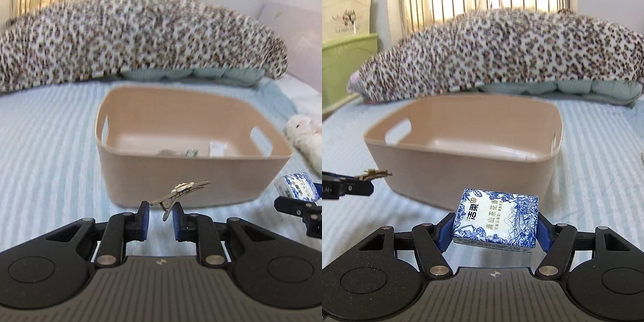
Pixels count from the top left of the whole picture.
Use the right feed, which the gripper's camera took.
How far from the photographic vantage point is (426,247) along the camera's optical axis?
7.1 centimetres

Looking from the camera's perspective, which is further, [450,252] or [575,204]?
[575,204]

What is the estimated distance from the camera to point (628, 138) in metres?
0.388

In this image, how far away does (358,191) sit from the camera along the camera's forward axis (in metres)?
0.174

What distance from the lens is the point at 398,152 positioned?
213 mm

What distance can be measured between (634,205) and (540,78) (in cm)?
50.1

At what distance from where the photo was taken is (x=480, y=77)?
2.041 feet

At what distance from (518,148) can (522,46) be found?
390mm

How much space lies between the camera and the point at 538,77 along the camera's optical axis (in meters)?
0.576

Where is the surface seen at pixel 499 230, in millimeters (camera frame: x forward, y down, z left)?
(112, 44, -10)

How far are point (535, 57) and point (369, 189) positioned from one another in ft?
1.962

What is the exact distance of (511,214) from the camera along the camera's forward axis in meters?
0.118

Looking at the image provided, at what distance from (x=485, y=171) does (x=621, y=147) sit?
0.382 metres

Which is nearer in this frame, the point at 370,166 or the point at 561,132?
the point at 561,132

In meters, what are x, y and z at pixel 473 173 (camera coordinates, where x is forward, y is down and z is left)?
(0.188, 0.012, 0.010)

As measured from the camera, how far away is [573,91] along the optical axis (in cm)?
63.6
